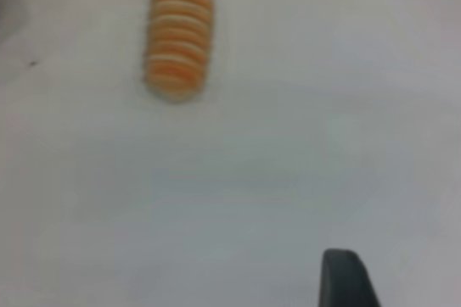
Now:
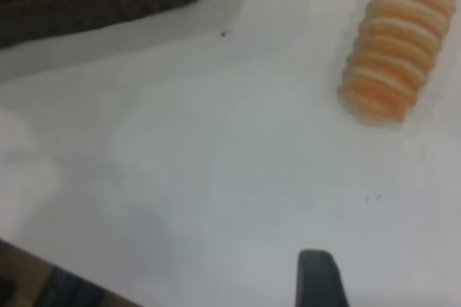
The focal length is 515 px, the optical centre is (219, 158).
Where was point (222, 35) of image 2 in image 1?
[33, 64]
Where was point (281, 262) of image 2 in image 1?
[133, 230]
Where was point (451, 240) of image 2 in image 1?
[262, 169]
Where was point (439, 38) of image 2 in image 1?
[207, 25]
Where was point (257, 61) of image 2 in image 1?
[70, 77]
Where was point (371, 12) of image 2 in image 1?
[151, 15]
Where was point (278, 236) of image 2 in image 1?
[124, 209]
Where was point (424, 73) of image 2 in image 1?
[204, 51]
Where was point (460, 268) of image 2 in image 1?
[275, 187]
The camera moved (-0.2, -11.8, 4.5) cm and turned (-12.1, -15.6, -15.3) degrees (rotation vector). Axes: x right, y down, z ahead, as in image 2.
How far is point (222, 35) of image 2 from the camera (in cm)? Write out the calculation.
In image 1: (33, 64)
Lens distortion: small
With the camera's turn undone = (33, 64) rotated by (12.1, 15.6, 15.3) degrees = (218, -75)
Parallax in y = -75 - 35 = -110 px
Pixels from centre = -75 - 158 = -233 px
Depth = (focal length * move down - pixels from centre * move ahead) / parallax = (515 * (-11.8) - (-233) * 4.5) / (-110) = (-6077 - (-1048.5)) / (-110) = -5028.5 / (-110) = 45.7 cm
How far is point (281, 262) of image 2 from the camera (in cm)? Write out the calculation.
In image 1: (133, 230)
Lens distortion: small
With the camera's turn undone = (133, 230) rotated by (12.1, 15.6, 15.3) degrees = (272, 115)
Parallax in y = 115 - 262 = -147 px
Pixels from centre = 115 - 158 = -43 px
Depth = (focal length * move down - pixels from centre * move ahead) / parallax = (515 * (-11.8) - (-43) * 4.5) / (-147) = (-6077 - (-193.5)) / (-147) = -5883.5 / (-147) = 40.0 cm
